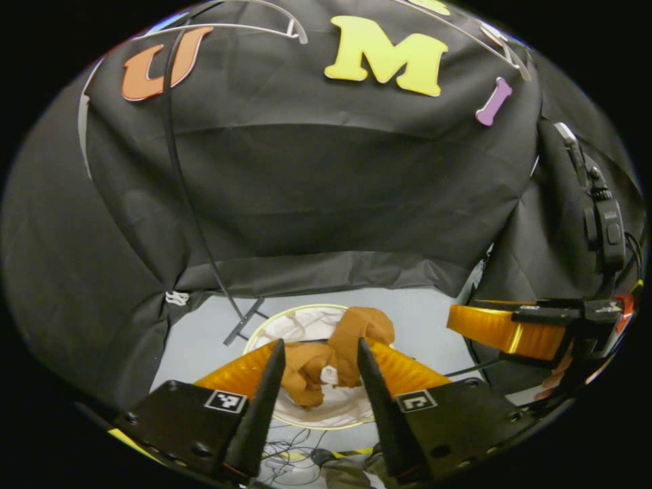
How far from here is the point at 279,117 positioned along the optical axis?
437 mm

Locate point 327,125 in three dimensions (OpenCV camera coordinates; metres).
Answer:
(0.005, -0.337, 0.468)

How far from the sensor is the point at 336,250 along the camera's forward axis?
0.839 m

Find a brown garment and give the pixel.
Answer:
(359, 330)

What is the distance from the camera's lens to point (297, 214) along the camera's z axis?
0.680 meters

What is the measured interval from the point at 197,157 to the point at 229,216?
25.0 cm

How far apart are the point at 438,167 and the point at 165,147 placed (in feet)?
2.714

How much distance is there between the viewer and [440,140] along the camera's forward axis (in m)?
0.508

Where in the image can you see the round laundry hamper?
(271, 324)

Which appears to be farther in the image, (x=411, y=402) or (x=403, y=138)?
(x=403, y=138)

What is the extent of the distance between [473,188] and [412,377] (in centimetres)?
80.3

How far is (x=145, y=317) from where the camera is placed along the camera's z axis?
75.1 cm

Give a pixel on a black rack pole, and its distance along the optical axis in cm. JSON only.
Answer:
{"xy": [175, 161], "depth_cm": 32.6}

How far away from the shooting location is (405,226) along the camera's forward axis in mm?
770

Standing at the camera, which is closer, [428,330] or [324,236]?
[324,236]

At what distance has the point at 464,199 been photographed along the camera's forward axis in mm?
676

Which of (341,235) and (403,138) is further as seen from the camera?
(341,235)

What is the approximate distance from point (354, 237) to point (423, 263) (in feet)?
1.530

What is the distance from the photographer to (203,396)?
58mm

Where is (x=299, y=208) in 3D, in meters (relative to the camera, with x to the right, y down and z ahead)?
(-0.083, -0.126, 0.661)
